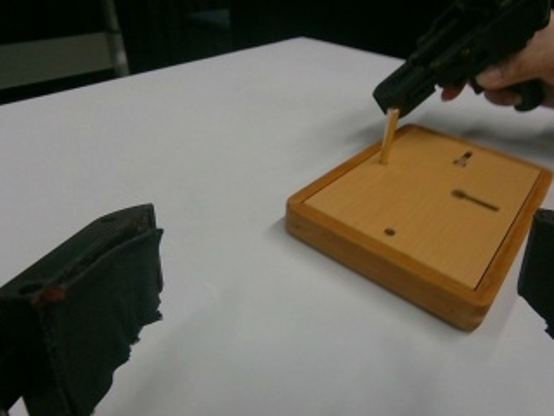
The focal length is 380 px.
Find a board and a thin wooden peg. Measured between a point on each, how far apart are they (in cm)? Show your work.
Board: pixel (421, 215), depth: about 21.9 cm
Thin wooden peg: pixel (388, 136), depth: about 26.6 cm
Gap in the image plane: about 5.6 cm
Depth gap = 26.6 - 21.9 = 4.7 cm
Distance = sqrt(gap in the image plane^2 + depth gap^2) = sqrt(5.6^2 + 4.7^2) = 7.3 cm
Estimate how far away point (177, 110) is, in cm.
37.7
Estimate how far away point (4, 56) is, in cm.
140.7
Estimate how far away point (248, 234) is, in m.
0.228
